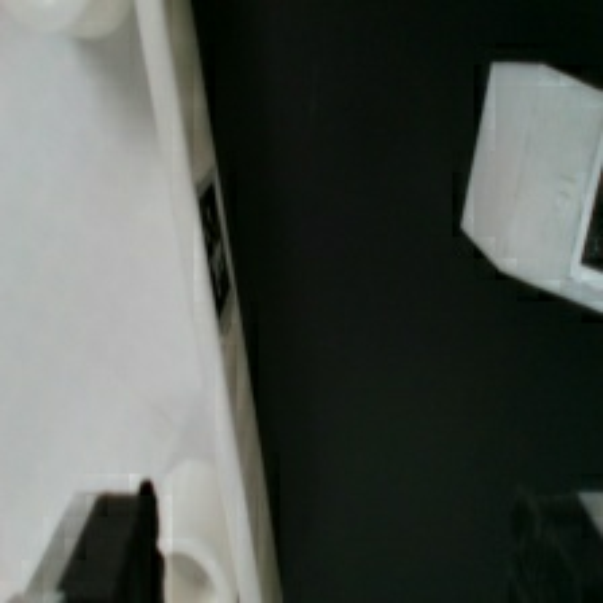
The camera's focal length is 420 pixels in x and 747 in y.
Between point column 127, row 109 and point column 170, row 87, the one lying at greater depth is point column 127, row 109.
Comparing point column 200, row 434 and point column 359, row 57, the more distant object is point column 200, row 434.
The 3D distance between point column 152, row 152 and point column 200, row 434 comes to 58 millimeters.
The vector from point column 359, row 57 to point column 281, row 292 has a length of 50 millimeters.
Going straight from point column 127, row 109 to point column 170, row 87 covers 34 millimeters.
